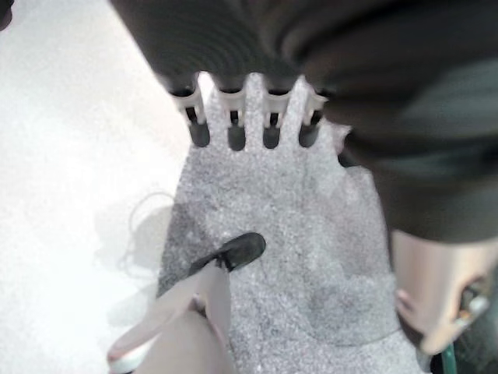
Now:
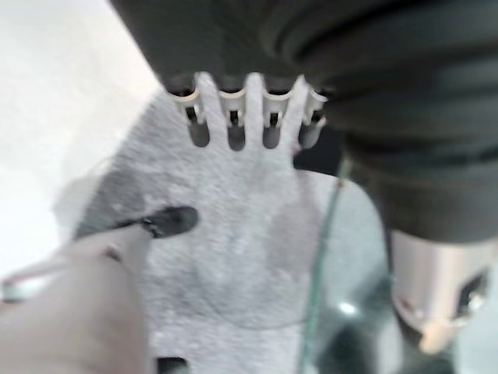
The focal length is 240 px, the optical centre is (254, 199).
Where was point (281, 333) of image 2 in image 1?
[382, 344]
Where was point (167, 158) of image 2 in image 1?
[220, 191]
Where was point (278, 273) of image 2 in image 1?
[361, 281]
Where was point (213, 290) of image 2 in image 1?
[298, 312]
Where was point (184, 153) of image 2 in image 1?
[233, 183]
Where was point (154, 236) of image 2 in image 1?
[228, 270]
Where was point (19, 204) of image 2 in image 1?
[104, 270]
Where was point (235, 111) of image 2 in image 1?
on the gripper
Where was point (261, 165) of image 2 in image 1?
[308, 173]
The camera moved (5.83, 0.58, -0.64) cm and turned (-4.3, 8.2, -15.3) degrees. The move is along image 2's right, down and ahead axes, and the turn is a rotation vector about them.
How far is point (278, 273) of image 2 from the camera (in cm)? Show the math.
In image 1: (361, 281)
Lens distortion: small
Without the rotation = (361, 281) rotated by (4.3, -8.2, 15.3) degrees = (299, 277)
Parallax in x = 299 − 278 = 21 px
Pixels from centre = 299 − 254 = 45 px
Depth = (focal length × move right − pixels from centre × move ahead) ÷ parallax = (240 × 5.83 − 45 × (-0.64)) ÷ 21 = (1399.2 − (-28.8)) ÷ 21 = 1428 ÷ 21 = 68.0 cm
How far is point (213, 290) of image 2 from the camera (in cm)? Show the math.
In image 1: (298, 312)
Lens distortion: small
Without the rotation = (298, 312) rotated by (4.3, -8.2, 15.3) degrees = (235, 293)
Parallax in x = 235 − 213 = 22 px
Pixels from centre = 235 − 254 = -19 px
Depth = (focal length × move right − pixels from centre × move ahead) ÷ parallax = (240 × 5.83 − (-19) × (-0.64)) ÷ 22 = (1399.2 − 12.16) ÷ 22 = 1387.04 ÷ 22 = 63.0 cm
